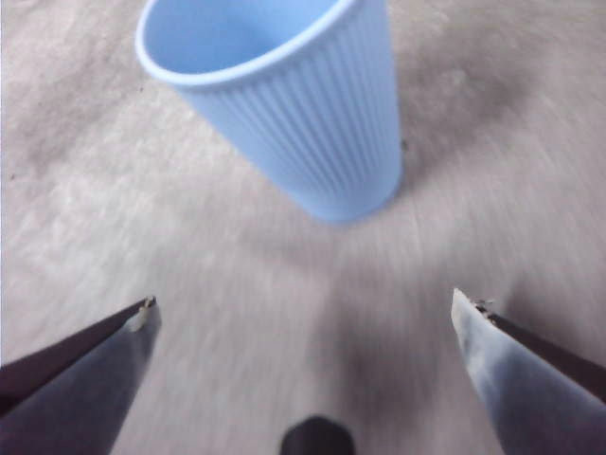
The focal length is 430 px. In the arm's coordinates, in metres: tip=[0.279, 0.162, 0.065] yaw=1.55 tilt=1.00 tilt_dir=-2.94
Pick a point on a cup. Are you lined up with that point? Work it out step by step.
Cup: at (283, 104)
Spot straight below the gripper: (349, 357)
Gap right in the picture ≈ 0.005 m (measured in the arm's xy plane; from this camera angle, the point appears left of the landing spot)
Gap up in the picture ≈ 0.045 m
Picture right, in the arm's axes = (cos(yaw), sin(yaw)) = (cos(1.55), sin(1.55)) = (0.021, 1.000)
Picture up, in the arm's axes = (-sin(yaw), cos(yaw)) = (-1.000, 0.021)
Move = gap right * picture right + gap up * picture up = 0.005 * (0.021, 1.000) + 0.045 * (-1.000, 0.021) = (-0.045, 0.006) m
Target = tip + move = (0.279, 0.162) + (-0.045, 0.006) = (0.234, 0.168) m
Length of the move = sqrt((-0.045)^2 + 0.006^2) = 0.045 m
Lined up (within 0.02 m)? 0.045 >= 0.02, so no
